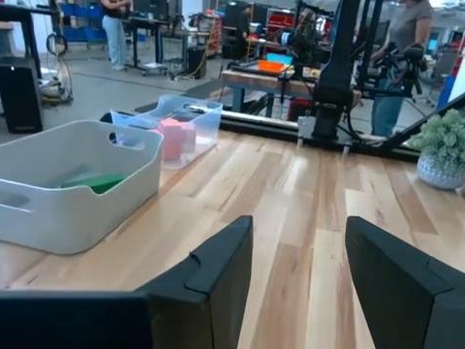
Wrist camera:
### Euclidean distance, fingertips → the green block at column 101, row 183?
370 mm

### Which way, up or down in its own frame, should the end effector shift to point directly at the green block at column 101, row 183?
down

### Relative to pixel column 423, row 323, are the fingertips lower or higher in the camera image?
higher

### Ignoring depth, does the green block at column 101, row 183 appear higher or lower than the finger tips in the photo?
higher

